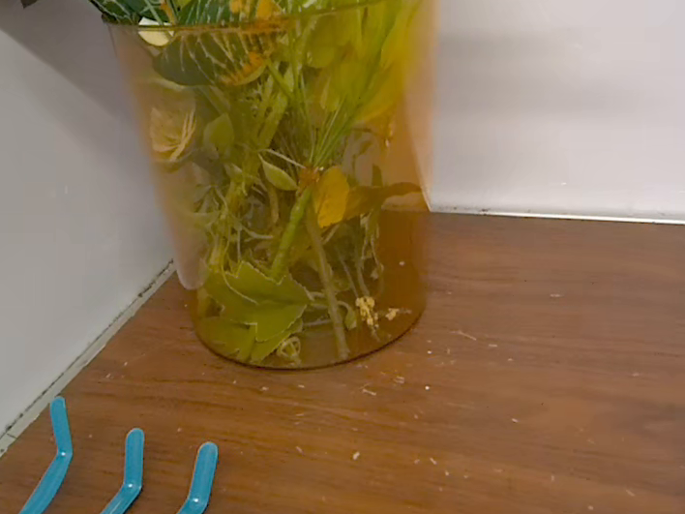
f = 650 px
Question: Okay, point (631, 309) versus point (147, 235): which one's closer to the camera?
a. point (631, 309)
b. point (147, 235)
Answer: a. point (631, 309)

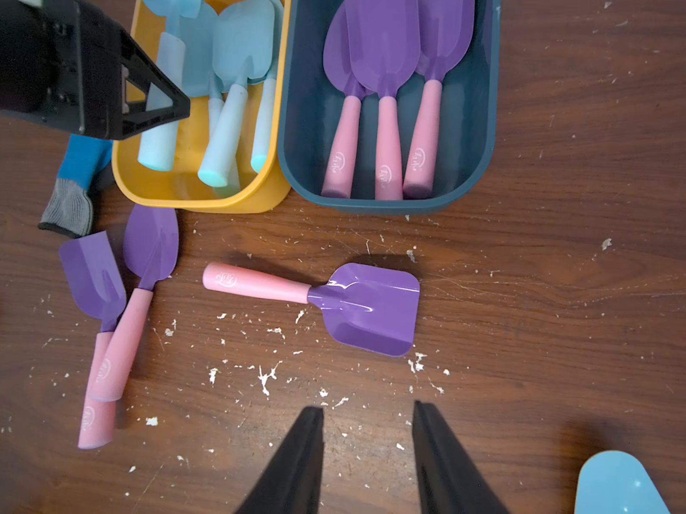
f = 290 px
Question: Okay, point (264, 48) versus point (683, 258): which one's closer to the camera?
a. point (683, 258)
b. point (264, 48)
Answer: a. point (683, 258)

